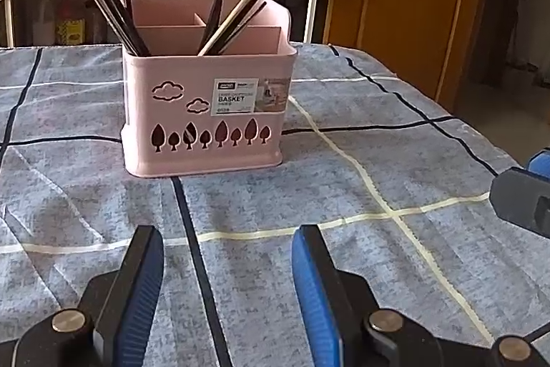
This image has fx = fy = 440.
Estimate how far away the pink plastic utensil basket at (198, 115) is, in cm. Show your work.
Real size ≈ 14.3 cm
Edge pixels: (124, 86), (288, 87)
Apparent size = √((288 − 124)² + (87 − 86)²) = 164 px
Depth = focal length × real size / apparent size = 440 × 14.3 / 164 = 38.4 cm
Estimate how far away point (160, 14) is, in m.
0.415
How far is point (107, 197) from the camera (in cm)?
34.6
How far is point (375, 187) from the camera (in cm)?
38.9
